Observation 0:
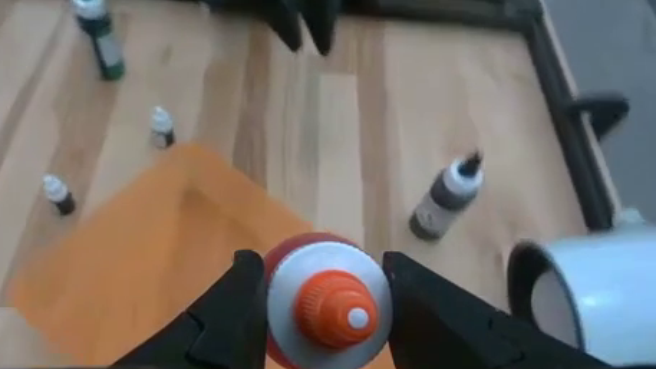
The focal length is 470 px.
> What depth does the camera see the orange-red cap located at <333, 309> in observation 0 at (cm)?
8.6 centimetres
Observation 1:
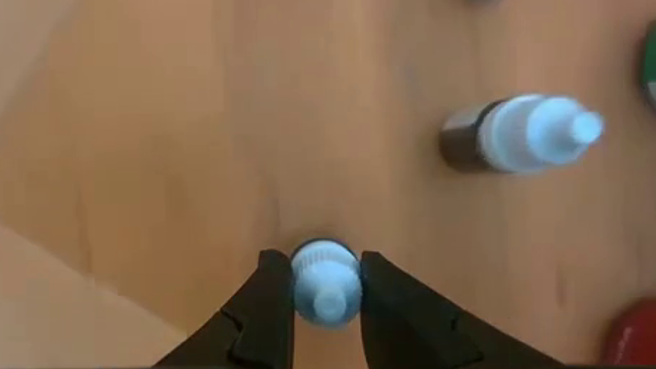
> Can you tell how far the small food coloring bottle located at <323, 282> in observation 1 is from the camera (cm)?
9.3 centimetres
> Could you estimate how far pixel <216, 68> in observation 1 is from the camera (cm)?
12.6 centimetres
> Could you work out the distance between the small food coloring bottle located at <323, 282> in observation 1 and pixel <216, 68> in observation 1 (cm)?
6.8 centimetres
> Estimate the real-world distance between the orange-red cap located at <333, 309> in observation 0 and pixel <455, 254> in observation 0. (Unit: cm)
38.3 centimetres
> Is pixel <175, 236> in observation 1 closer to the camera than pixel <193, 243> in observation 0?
yes
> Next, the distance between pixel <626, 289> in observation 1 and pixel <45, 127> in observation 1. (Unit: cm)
17.8 centimetres
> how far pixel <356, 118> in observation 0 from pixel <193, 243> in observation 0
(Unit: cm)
22.5 centimetres
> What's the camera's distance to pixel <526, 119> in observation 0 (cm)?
55.8 centimetres
